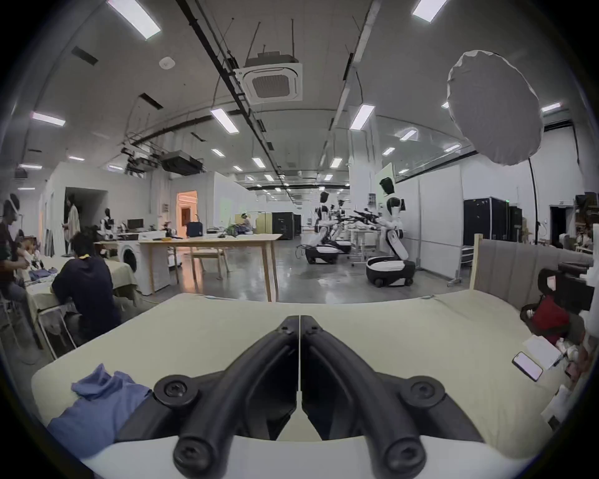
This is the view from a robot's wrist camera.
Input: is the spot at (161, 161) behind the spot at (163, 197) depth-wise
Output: no
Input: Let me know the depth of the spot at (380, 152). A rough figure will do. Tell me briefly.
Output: 5.3 meters, roughly.
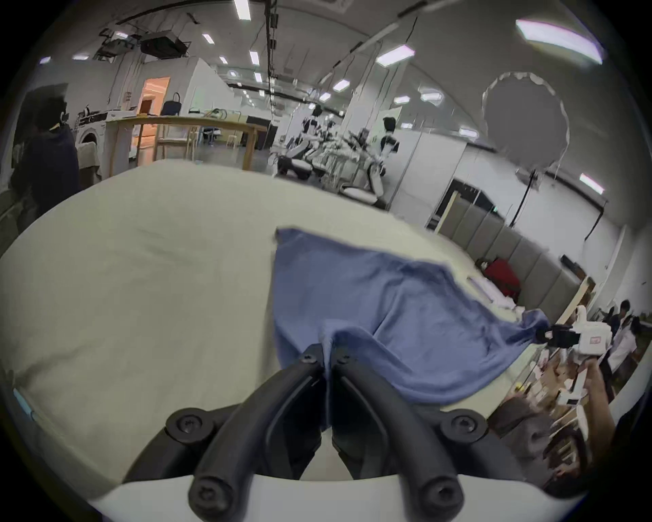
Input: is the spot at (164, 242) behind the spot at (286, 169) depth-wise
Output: no
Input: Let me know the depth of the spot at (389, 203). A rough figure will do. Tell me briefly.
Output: 3.6 meters, roughly.
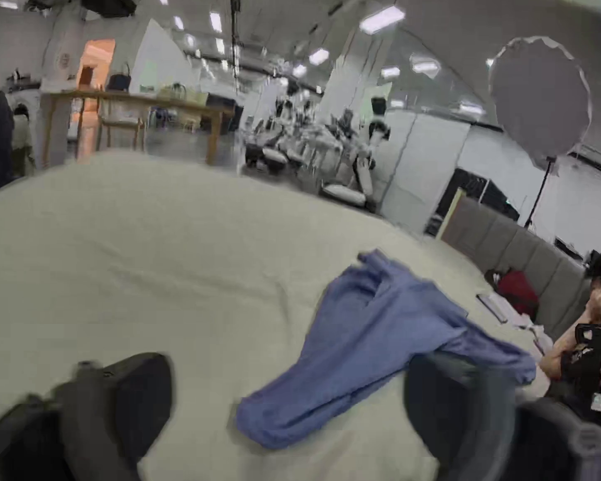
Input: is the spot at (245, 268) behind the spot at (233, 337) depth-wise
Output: yes
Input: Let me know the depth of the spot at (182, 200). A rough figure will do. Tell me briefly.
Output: 0.6 meters, roughly.
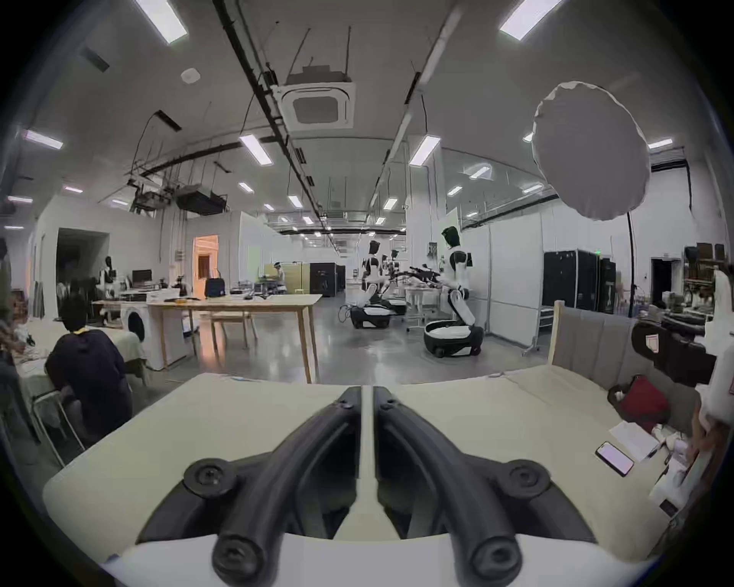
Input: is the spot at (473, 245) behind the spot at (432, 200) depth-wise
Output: no
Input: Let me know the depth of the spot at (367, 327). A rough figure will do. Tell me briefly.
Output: 3.8 meters, roughly.
